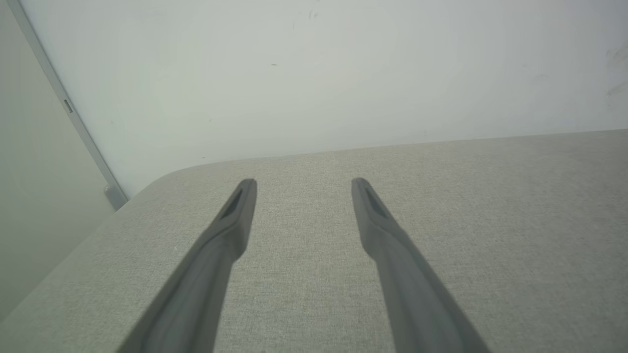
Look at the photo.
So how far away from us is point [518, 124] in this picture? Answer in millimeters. 615 millimeters
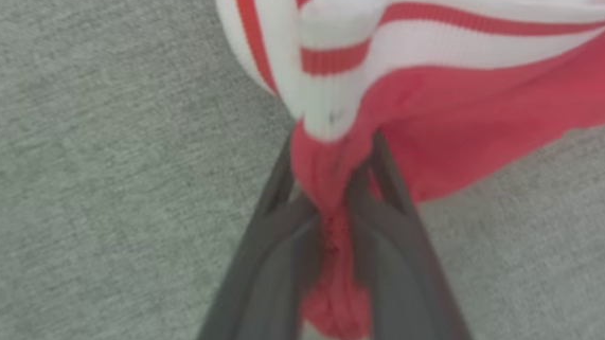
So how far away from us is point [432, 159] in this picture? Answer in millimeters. 125 millimeters
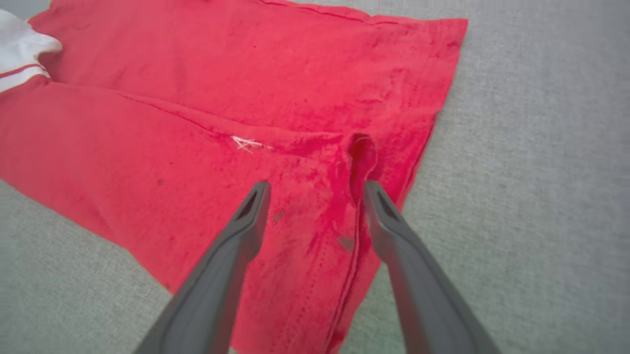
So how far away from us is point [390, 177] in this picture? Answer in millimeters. 127 millimeters
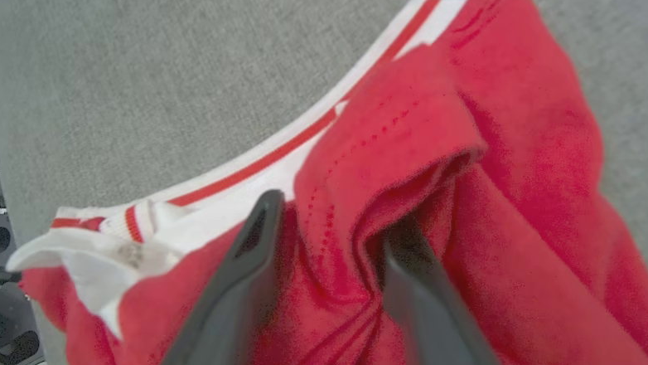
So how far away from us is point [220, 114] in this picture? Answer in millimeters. 137 millimeters
